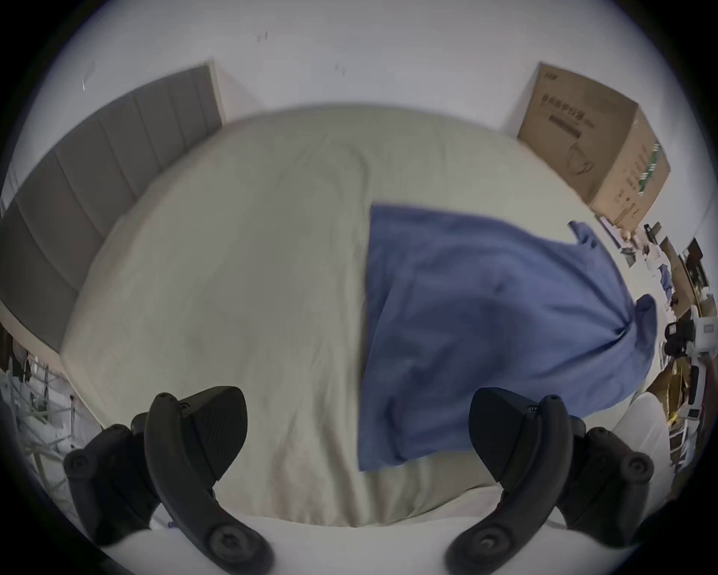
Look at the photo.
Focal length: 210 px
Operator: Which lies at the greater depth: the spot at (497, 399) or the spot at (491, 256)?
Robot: spot at (491, 256)
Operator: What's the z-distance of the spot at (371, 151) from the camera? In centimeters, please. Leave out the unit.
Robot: 39.8
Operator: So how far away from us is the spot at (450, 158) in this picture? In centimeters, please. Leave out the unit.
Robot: 40.3
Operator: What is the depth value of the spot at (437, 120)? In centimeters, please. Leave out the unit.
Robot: 62.9
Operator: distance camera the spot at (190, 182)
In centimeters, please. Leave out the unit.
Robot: 38.4
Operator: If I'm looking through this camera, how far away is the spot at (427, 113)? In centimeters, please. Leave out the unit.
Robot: 69.8
